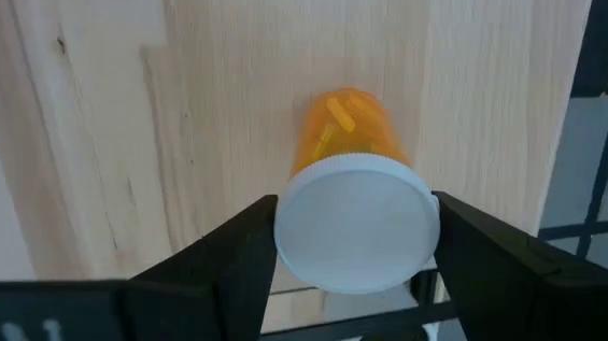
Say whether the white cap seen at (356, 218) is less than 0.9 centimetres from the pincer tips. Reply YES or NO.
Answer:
NO
